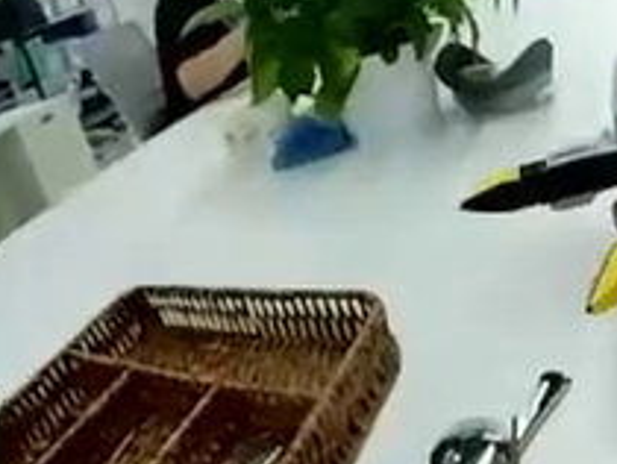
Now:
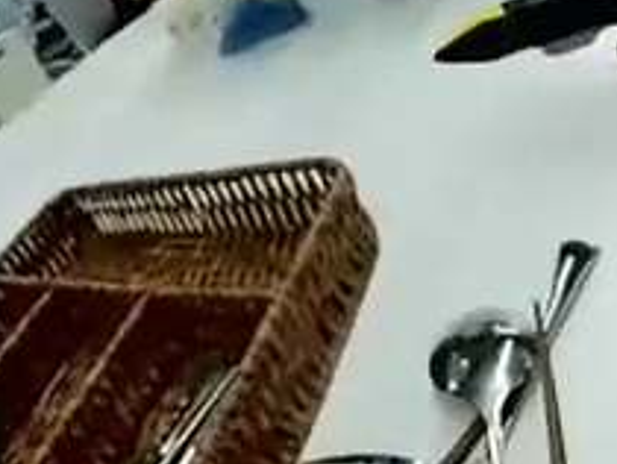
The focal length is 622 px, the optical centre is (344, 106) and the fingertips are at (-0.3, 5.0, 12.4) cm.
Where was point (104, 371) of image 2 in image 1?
[177, 441]
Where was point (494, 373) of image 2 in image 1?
out of view
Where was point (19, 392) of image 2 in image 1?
[93, 448]
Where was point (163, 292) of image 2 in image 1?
[227, 385]
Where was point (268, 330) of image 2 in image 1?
[313, 422]
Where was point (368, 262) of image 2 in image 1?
[391, 376]
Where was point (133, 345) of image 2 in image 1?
[200, 423]
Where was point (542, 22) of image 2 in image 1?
[551, 183]
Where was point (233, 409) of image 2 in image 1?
out of view
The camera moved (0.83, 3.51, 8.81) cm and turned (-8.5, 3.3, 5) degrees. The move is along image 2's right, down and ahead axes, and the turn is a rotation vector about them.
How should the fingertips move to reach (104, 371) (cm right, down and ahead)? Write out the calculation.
Same point in image 1: (177, 441)
Lens distortion: too large to triangulate
Depth by eye ≈ 24.8 cm
Right of the camera ≈ -10.8 cm
Down from the camera ≈ 12.0 cm
From the fingertips = (right, down, depth) - fingertips = (-10.8, 12.0, 24.8) - (-0.3, 5.0, 12.4) = (-10.5, 7.0, 12.4) cm
Would the fingertips close on that exact spot? no
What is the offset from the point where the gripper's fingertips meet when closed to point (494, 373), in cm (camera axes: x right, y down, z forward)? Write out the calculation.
Same point in image 1: out of view, so can't triangulate
Depth by eye ≈ 22.1 cm
Right of the camera ≈ 5.8 cm
Down from the camera ≈ 10.4 cm
From the fingertips = (right, down, depth) - fingertips = (5.8, 10.4, 22.1) - (-0.3, 5.0, 12.4) = (6.1, 5.4, 9.7) cm
Would the fingertips close on that exact spot? no
